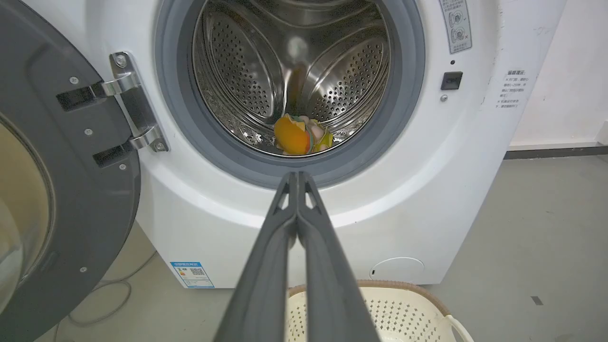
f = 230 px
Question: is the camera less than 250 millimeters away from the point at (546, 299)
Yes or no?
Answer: no

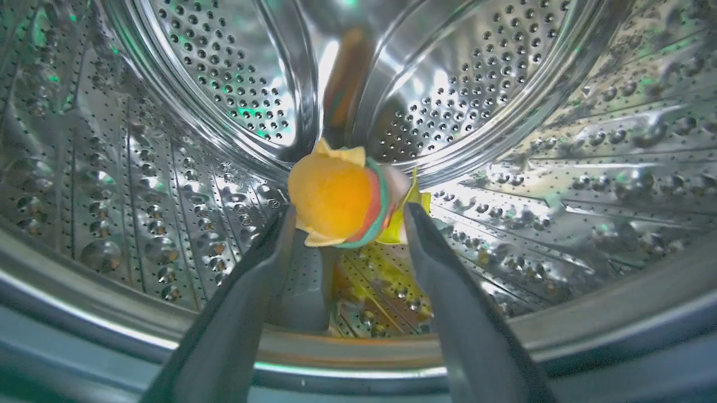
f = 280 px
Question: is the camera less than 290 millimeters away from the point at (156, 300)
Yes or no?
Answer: yes

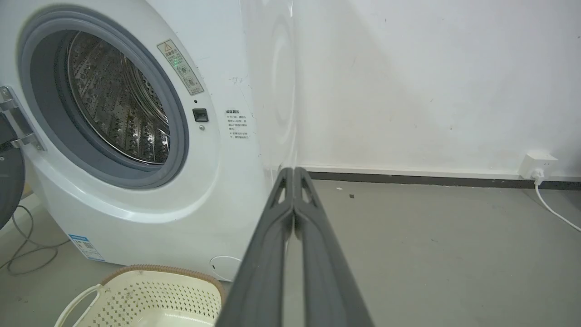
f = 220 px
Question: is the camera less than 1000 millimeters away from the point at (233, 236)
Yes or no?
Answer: yes

